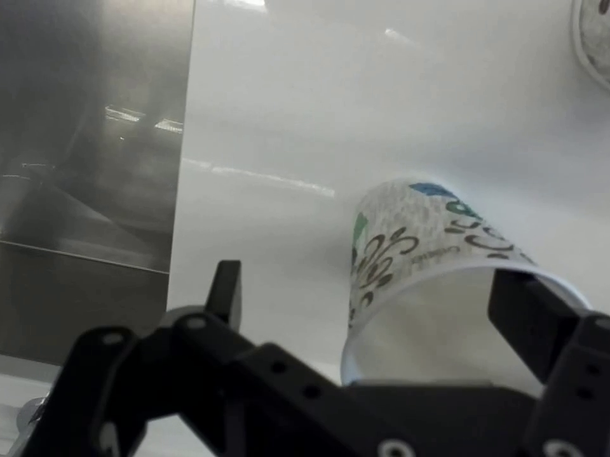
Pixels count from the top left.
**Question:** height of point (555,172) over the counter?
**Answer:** 0.0 cm

